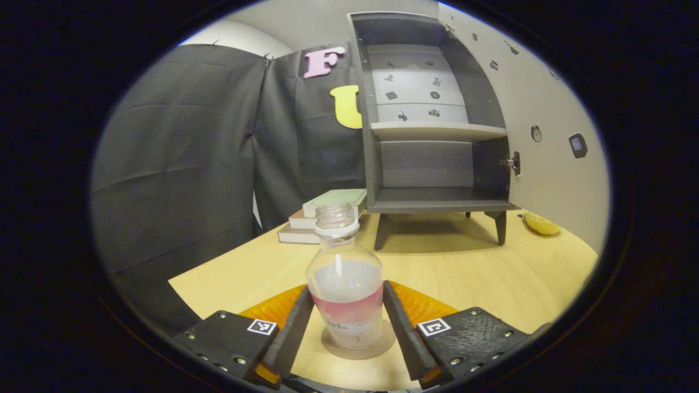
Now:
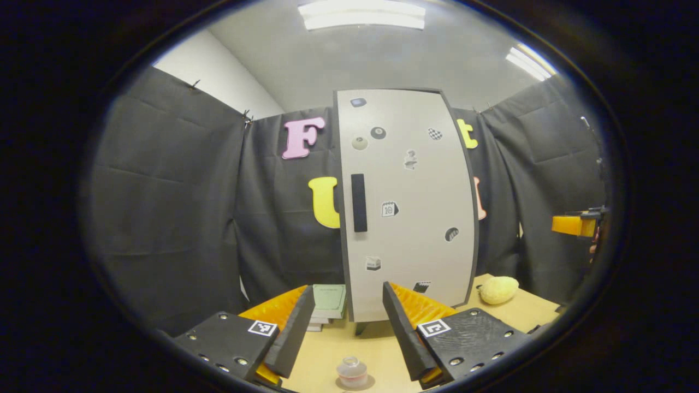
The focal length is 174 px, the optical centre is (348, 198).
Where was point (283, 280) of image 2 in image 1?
[299, 193]
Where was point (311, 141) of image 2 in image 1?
[332, 62]
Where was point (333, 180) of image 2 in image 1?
[355, 87]
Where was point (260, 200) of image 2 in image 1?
[280, 112]
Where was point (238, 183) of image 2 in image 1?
[258, 103]
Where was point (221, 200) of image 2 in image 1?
[240, 118]
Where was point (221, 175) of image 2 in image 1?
[240, 96]
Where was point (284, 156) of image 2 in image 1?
[305, 76]
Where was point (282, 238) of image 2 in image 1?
[301, 147]
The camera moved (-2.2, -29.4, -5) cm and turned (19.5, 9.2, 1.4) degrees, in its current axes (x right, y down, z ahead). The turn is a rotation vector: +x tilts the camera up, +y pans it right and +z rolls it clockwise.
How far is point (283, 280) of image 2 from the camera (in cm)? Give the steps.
Match in image 1: (299, 193)
Lens distortion: too large to triangulate
Estimated depth ≈ 101.9 cm
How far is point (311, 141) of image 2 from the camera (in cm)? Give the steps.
Match in image 1: (332, 62)
Lens distortion: too large to triangulate
Estimated depth ≈ 114.5 cm
